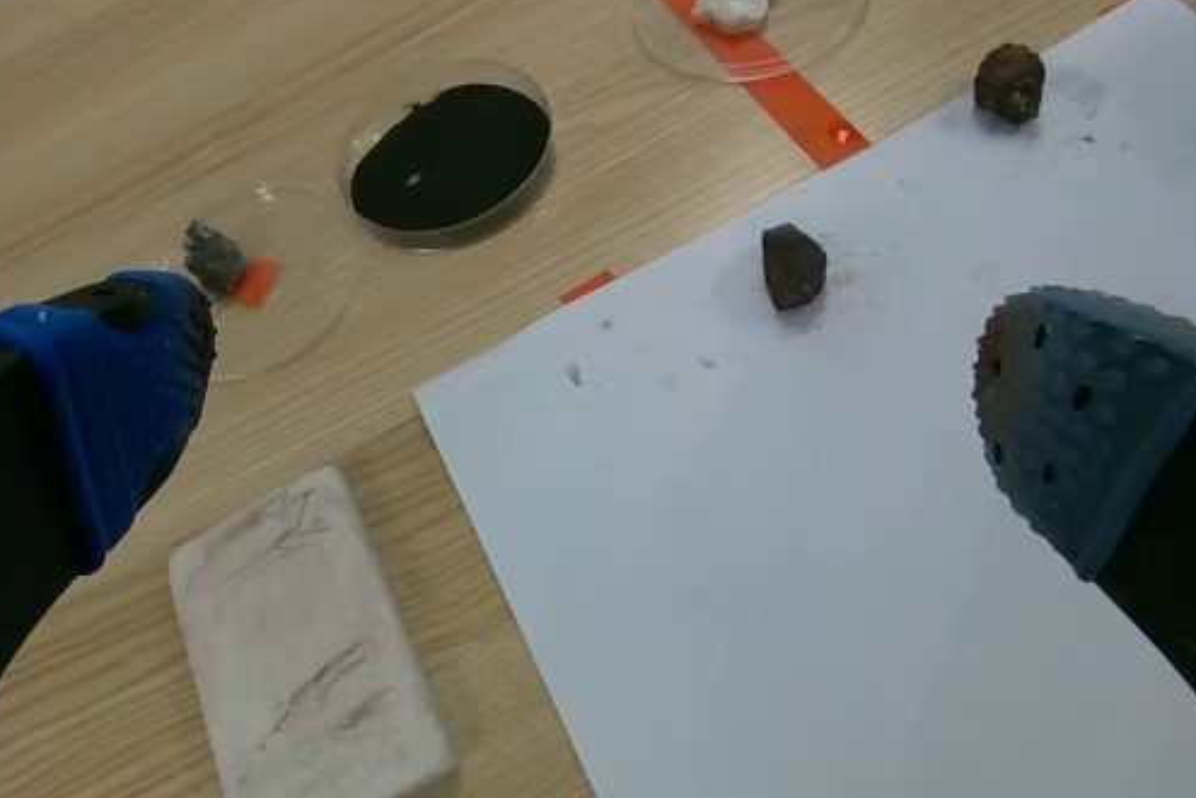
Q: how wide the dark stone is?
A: 20 mm
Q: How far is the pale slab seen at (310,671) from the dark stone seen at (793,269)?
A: 189 mm
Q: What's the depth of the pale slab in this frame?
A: 271 mm
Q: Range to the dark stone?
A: 298 mm
